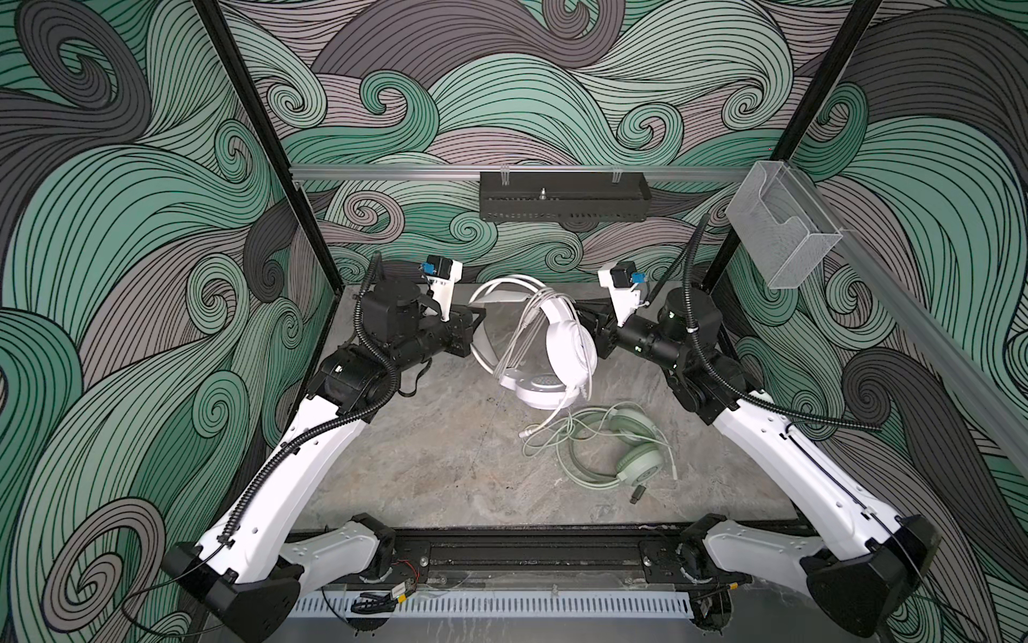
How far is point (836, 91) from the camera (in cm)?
81.9
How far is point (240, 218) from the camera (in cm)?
83.7
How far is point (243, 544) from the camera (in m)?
0.372
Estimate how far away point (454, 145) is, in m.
0.954
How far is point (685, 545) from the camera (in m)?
0.664
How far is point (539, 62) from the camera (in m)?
0.810
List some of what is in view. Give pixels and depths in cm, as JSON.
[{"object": "aluminium rail", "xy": [997, 389], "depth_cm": 53.7}, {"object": "black perforated metal tray", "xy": [570, 199], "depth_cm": 97.7}]
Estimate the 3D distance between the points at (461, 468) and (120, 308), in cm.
65.6
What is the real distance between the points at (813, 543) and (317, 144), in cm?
118.5
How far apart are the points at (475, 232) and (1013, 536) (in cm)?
113.9
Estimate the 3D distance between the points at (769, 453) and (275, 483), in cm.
54.6
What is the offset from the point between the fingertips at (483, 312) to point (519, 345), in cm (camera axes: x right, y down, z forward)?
5.9, 5.2, -7.8
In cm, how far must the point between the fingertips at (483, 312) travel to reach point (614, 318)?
21.8
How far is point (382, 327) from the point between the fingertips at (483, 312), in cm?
23.0
